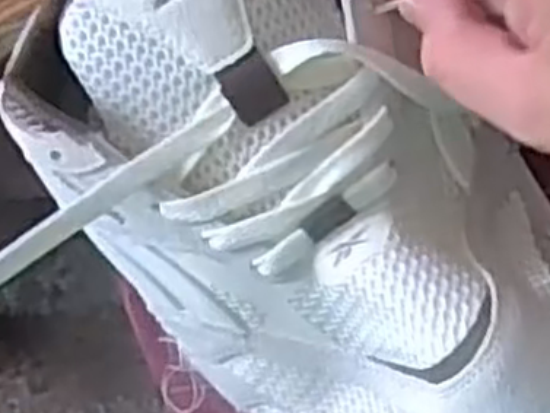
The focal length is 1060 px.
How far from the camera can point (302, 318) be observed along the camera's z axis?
1.102ft

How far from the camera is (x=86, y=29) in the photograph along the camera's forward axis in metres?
0.32

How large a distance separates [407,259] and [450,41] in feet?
0.21

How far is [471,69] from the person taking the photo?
0.28 metres

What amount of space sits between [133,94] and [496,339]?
0.13 metres

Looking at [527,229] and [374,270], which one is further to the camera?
[527,229]

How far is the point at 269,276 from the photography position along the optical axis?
1.078ft

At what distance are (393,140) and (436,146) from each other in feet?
0.06

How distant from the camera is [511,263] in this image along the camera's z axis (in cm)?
32.4

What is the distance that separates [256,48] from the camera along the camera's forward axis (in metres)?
0.31

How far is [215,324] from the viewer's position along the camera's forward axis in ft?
1.14

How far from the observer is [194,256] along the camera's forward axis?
33.3 centimetres

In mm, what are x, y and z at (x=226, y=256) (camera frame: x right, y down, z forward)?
(-14, 15, 326)

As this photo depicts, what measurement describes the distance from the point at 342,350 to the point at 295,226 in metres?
0.05

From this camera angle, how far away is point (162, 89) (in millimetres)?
317

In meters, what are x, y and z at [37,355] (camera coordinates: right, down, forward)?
(-0.177, 0.112, 0.820)

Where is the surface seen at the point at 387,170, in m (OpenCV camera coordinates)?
(0.034, -0.011, 0.318)

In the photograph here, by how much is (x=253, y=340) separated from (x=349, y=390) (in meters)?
0.04

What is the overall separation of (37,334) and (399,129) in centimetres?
55.9
